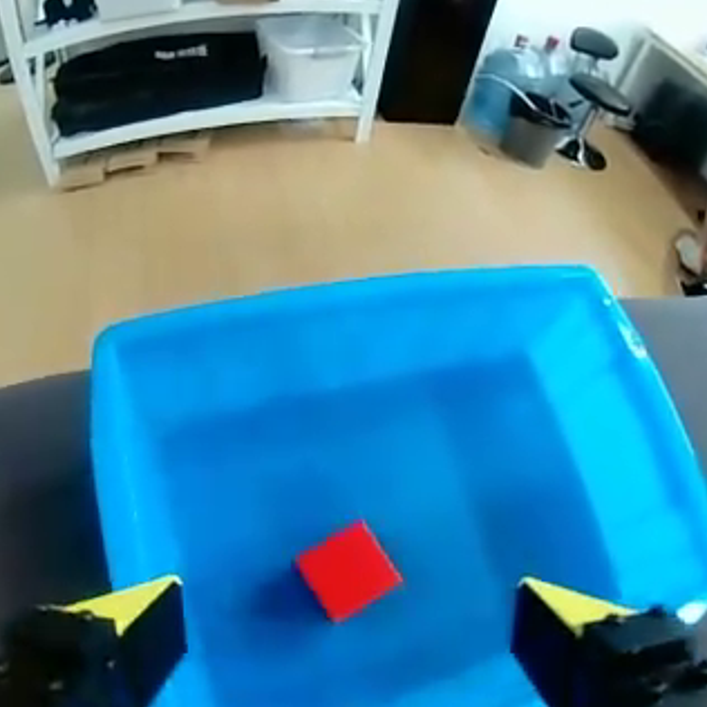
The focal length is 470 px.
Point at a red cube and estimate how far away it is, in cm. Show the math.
Pixel: (350, 571)
Edge pixels: (315, 593), (382, 548)
Span in pixels = sqrt((382 - 315)^2 + (593 - 548)^2) = 81 px
True span ≈ 3.0 cm
Depth = focal length * true span / span in pixels = 470 * 3.0 / 81 = 17.4 cm
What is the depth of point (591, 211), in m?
1.56
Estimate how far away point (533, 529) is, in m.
0.21
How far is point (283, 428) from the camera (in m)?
0.21
